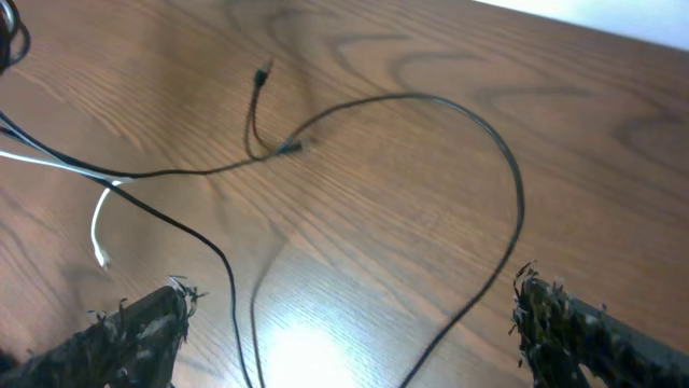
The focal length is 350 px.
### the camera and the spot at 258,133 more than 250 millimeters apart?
Yes

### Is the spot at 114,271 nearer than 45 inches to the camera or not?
Yes

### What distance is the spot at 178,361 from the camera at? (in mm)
441 millimeters

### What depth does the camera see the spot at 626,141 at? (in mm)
332 millimeters

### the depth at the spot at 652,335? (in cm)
30.1 centimeters

